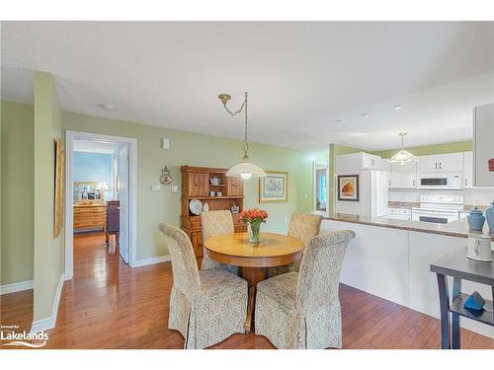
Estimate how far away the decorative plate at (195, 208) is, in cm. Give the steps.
Edges: (195, 198), (196, 215)
True size ~ 29.8 cm
Size in the image = sqrt((196 - 195)**2 + (215 - 198)**2) = 17 px
Focal length ~ 240 px
Distance from the camera = focal length * true size / size in the image = 240 * 29.8 / 17 = 420.7 cm
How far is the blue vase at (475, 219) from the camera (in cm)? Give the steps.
Edges: (476, 207), (476, 231)
True size ~ 22.6 cm
Size in the image = 231 - 207 = 24 px
Distance from the camera = focal length * true size / size in the image = 240 * 22.6 / 24 = 226.0 cm
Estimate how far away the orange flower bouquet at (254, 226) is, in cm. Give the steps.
Edges: (253, 207), (253, 243)
True size ~ 36.0 cm
Size in the image = 243 - 207 = 36 px
Distance from the camera = focal length * true size / size in the image = 240 * 36.0 / 36 = 240.0 cm
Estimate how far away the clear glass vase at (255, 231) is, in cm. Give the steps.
Edges: (255, 221), (253, 243)
True size ~ 22.2 cm
Size in the image = sqrt((255 - 253)**2 + (243 - 221)**2) = 22 px
Distance from the camera = focal length * true size / size in the image = 240 * 22.2 / 22 = 242.2 cm
